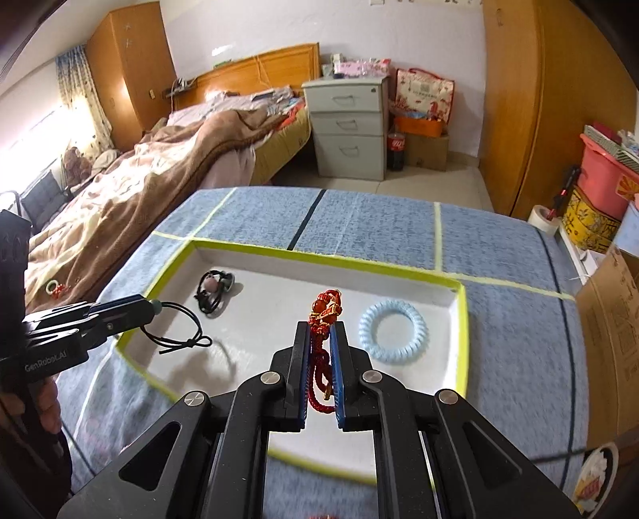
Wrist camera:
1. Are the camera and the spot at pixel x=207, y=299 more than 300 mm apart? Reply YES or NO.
NO
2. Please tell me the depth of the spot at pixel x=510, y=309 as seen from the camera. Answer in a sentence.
The estimated depth of the spot at pixel x=510, y=309 from the camera is 17.4 cm.
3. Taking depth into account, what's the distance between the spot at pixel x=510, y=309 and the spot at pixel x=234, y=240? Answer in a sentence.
In the real scene, the spot at pixel x=510, y=309 and the spot at pixel x=234, y=240 are separated by 31.2 cm, point to point.
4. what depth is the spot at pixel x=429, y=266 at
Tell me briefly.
The spot at pixel x=429, y=266 sits 22.3 cm from the camera.
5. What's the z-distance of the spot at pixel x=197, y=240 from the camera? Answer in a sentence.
The camera is separated from the spot at pixel x=197, y=240 by 25.2 cm.
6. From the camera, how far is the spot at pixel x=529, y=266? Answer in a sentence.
The range from the camera to the spot at pixel x=529, y=266 is 19.8 cm.
